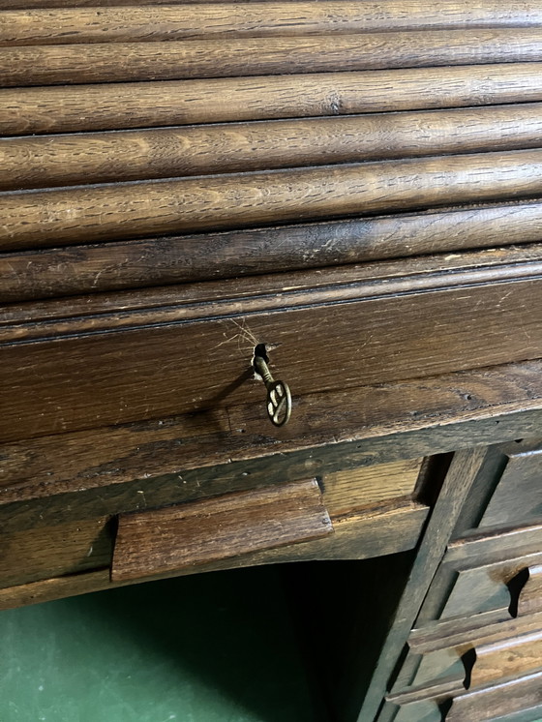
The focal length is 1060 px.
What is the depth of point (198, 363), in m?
0.589
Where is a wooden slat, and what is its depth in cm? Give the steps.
Pixel: (218, 528)
Opposite edges: (115, 552), (324, 507)
Apparent size = sqrt((324 - 115)^2 + (552 - 507)^2) = 214 px
Real size: about 12.8 cm
Distance = focal length * real size / apparent size = 1060 * 12.8 / 214 = 63.4 cm
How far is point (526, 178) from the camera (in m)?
0.613
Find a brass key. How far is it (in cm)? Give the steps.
Pixel: (274, 394)
Opposite edges: (257, 355), (286, 423)
Apparent size = sqrt((286 - 257)^2 + (423 - 355)^2) = 74 px
Real size: about 4.1 cm
Distance = focal length * real size / apparent size = 1060 * 4.1 / 74 = 58.7 cm
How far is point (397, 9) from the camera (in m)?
0.677
